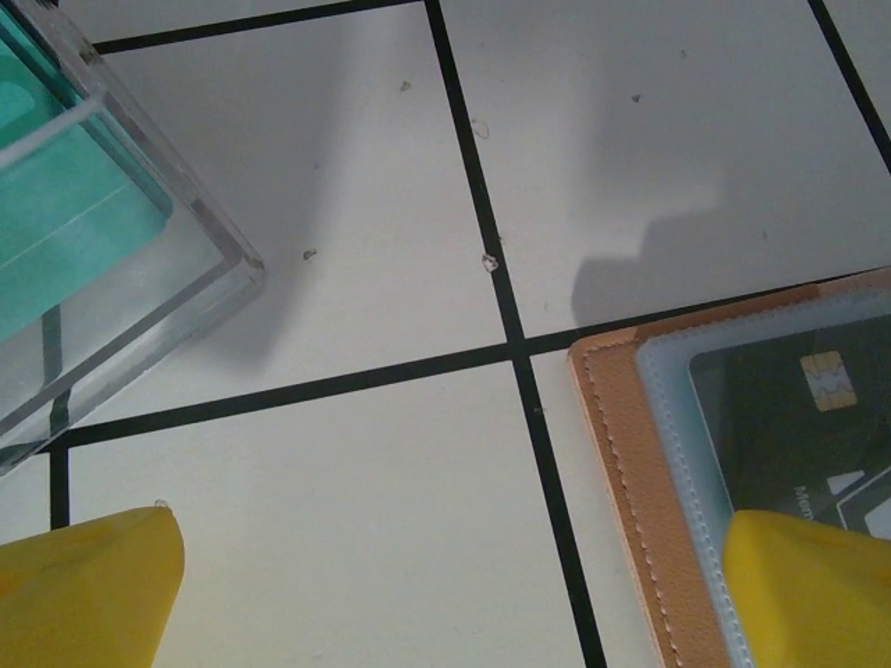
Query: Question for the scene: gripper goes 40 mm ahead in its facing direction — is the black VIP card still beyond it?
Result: no
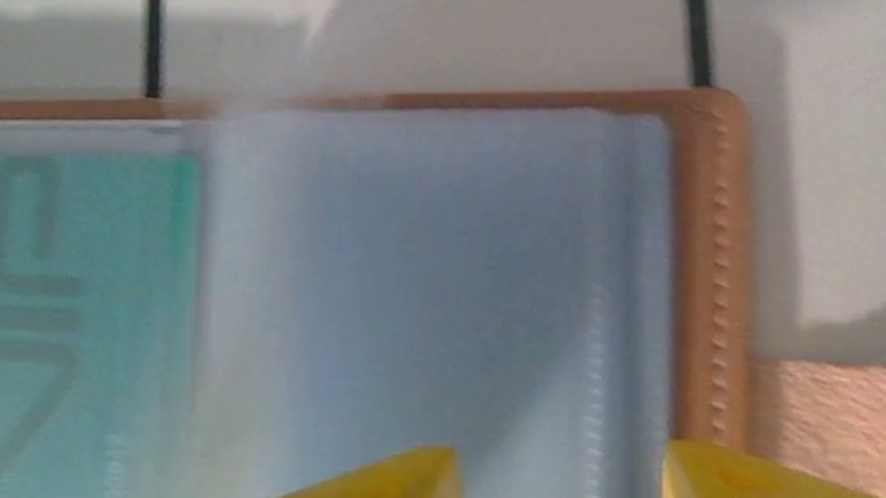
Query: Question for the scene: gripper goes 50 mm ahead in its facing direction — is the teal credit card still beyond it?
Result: no
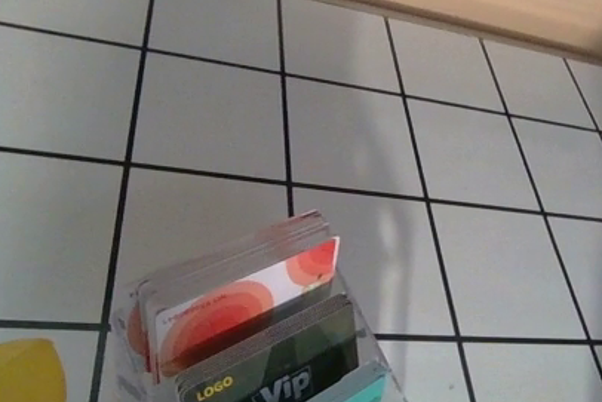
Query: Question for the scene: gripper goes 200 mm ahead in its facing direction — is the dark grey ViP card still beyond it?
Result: no
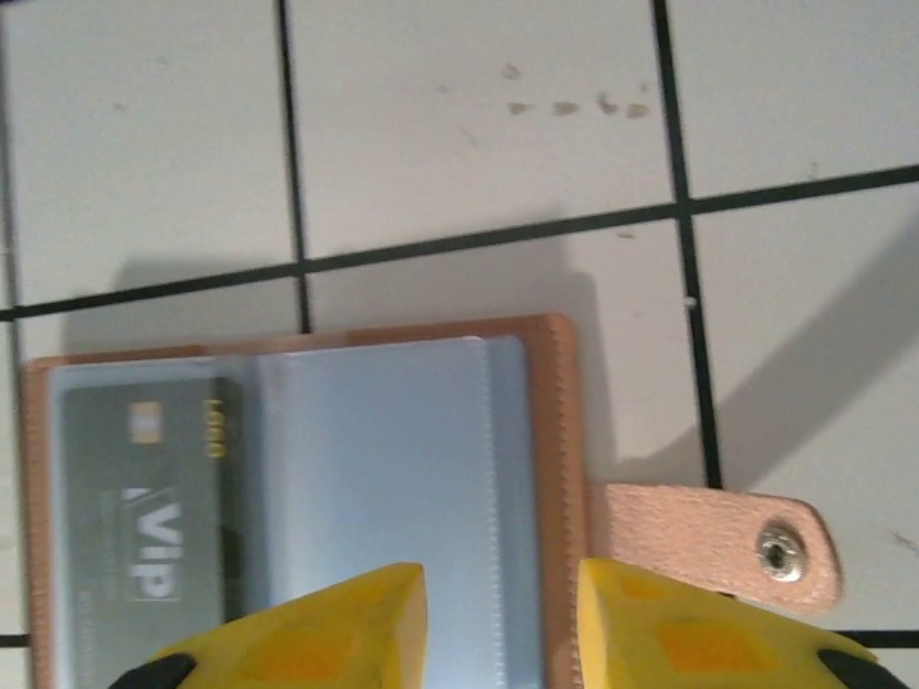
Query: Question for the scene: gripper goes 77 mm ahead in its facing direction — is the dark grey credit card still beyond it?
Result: no
